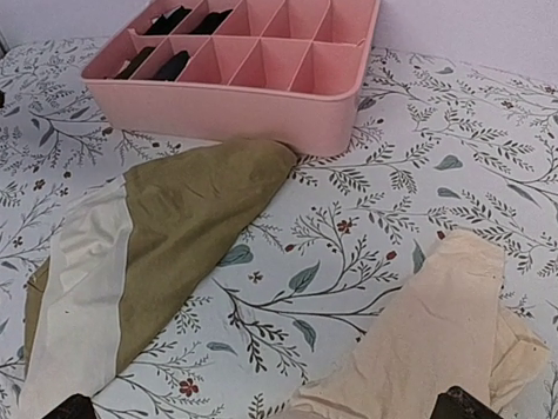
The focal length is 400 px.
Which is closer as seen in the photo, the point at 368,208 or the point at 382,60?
the point at 368,208

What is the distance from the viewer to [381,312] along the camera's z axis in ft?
0.954

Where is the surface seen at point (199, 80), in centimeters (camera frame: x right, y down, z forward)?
(-8.7, -14.2, 42.1)

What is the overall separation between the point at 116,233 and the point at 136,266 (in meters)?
0.044

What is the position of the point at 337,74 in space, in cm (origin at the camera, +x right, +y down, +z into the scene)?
(6.4, -14.4, 41.0)

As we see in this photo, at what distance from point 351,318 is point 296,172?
0.153 metres

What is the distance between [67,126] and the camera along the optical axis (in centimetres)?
46.8

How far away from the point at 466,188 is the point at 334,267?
0.504ft

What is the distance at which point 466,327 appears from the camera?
0.869ft

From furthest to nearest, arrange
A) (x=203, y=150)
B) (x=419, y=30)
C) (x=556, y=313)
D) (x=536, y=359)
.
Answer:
1. (x=419, y=30)
2. (x=203, y=150)
3. (x=556, y=313)
4. (x=536, y=359)

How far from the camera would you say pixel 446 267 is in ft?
0.964

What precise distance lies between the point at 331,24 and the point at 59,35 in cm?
52.9

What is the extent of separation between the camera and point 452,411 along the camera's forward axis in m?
0.086

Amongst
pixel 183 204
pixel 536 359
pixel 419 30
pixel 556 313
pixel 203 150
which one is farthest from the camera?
pixel 419 30

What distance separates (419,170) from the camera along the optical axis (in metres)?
0.371

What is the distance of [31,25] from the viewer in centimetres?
63.2

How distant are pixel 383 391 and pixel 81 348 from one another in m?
0.229

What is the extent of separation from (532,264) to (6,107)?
2.391ft

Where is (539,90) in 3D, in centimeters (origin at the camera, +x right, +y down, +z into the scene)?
(34.5, -15.7, 43.6)

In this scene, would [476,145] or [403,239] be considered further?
[476,145]

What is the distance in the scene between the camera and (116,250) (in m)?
0.331

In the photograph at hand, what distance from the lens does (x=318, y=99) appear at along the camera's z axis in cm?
31.8

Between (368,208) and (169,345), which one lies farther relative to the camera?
(368,208)
